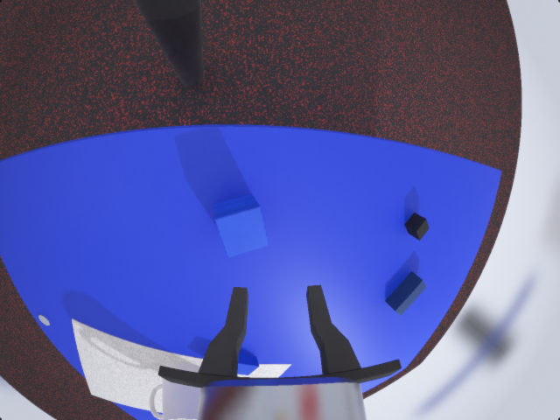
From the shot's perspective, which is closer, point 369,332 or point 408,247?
point 408,247

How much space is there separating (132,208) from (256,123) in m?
0.670

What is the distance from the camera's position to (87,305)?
186 mm

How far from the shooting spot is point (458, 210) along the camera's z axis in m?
0.357

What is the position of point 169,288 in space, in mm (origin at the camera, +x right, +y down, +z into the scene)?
(-127, 90, 216)

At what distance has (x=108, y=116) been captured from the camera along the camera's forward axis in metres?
0.565

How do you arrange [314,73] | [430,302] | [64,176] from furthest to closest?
[314,73] → [430,302] → [64,176]

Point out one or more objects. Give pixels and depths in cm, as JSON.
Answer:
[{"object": "cube", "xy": [241, 225], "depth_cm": 17.5}, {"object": "mug", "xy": [177, 396], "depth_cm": 20.5}, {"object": "block", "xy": [416, 226], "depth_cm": 28.1}]

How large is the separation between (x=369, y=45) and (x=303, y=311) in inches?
43.55

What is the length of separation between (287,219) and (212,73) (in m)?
0.690

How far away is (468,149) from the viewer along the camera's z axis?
4.114 feet

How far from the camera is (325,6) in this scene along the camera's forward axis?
24.93 inches

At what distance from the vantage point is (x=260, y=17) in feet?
1.965

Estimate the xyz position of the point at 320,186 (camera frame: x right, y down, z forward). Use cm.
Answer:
(4.4, -2.5, 22.9)

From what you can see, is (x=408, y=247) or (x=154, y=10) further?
(x=408, y=247)

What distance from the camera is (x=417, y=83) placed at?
2.961ft

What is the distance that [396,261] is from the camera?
0.328 m

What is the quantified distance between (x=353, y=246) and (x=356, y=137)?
0.465 feet
